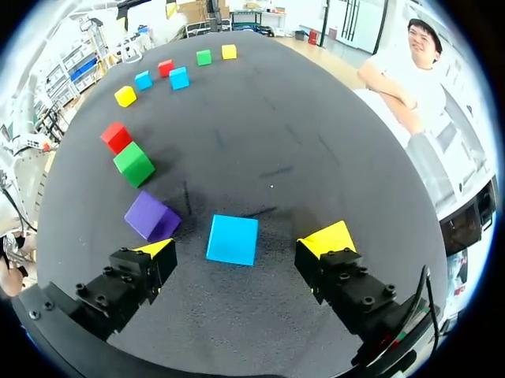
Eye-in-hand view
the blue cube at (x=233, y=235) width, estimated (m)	0.029
